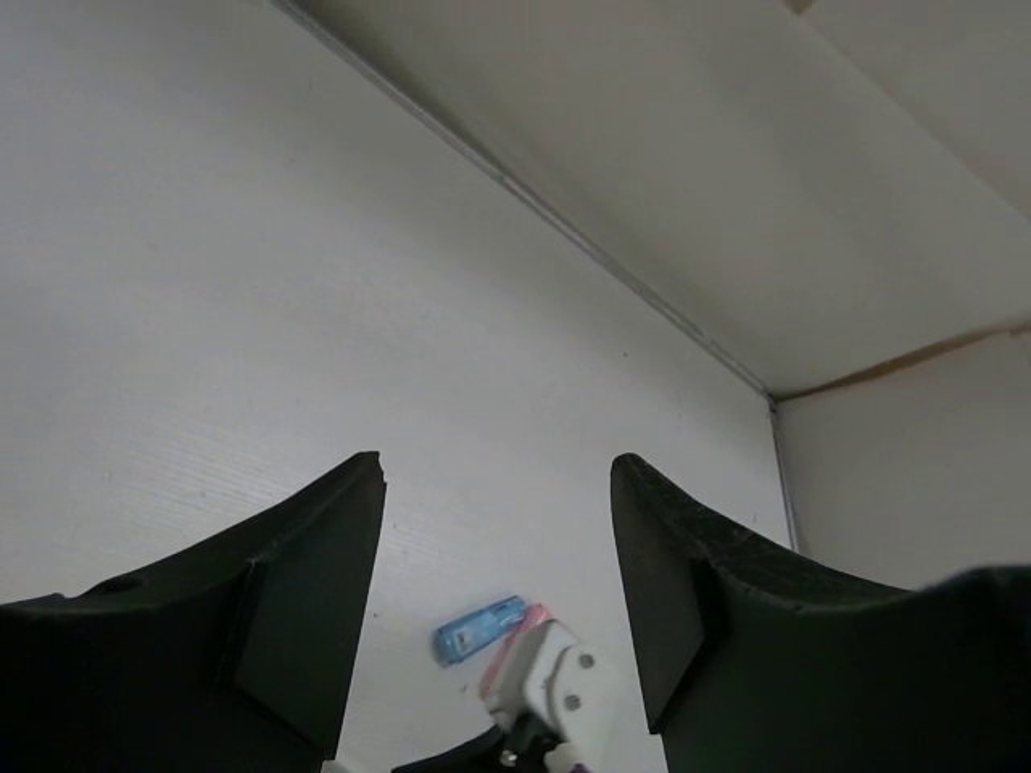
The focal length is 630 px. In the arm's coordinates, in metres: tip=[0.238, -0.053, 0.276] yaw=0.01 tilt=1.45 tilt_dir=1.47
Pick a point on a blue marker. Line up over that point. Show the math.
Blue marker: at (467, 635)
Going straight down, the gripper lands at: (153, 618)
Gap right in the picture ≈ 0.202 m
Gap up in the picture ≈ 0.011 m (measured in the arm's xy plane; from this camera angle, the point appears below the landing spot)
Picture right, in the arm's axes = (cos(yaw), sin(yaw)) = (cos(0.01), sin(0.01)) = (1.000, 0.010)
Picture up, in the arm's axes = (-sin(yaw), cos(yaw)) = (-0.010, 1.000)
Move = gap right * picture right + gap up * picture up = 0.202 * (1.000, 0.010) + 0.011 * (-0.010, 1.000) = (0.202, 0.013) m
Target = tip + move = (0.238, -0.053) + (0.202, 0.013) = (0.440, -0.040) m
Distance to move = sqrt(0.202^2 + 0.013^2) = 0.202 m
Lined up before moving (within 0.02 m)? 0.202 >= 0.02, so no
